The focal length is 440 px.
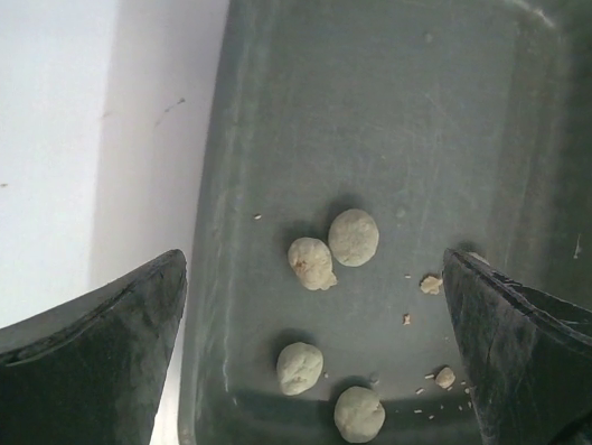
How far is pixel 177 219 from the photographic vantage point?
0.896 ft

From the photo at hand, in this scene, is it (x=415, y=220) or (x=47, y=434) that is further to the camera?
(x=415, y=220)

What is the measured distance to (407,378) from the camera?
1.022ft

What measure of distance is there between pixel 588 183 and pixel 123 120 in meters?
0.302

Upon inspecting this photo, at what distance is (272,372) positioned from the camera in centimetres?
29.3

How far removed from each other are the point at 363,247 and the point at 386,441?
5.61 inches

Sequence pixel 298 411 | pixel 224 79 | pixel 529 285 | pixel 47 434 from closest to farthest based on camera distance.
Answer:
pixel 47 434 → pixel 224 79 → pixel 298 411 → pixel 529 285

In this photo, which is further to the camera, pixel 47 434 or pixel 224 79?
pixel 224 79

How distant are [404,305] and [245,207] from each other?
0.426 feet

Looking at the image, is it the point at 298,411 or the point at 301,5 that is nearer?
the point at 301,5

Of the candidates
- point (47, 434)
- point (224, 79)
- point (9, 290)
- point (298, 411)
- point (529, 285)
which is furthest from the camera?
point (529, 285)

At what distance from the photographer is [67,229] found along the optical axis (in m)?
0.264

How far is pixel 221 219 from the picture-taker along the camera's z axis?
9.87 inches

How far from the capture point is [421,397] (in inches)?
12.41

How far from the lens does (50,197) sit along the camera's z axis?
0.260m

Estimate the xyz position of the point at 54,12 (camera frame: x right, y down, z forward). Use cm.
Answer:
(-13.7, -11.9, 24.8)

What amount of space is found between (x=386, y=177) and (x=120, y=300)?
0.217 metres

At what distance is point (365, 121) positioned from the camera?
28.3 cm

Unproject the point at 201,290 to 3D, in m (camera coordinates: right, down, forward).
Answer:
(-0.047, 0.034, 0.221)

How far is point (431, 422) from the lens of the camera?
31.6 cm

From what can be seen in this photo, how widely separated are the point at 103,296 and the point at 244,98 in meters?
0.186

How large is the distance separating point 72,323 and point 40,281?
0.671 feet

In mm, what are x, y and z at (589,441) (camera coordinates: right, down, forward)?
(48, 36, 69)
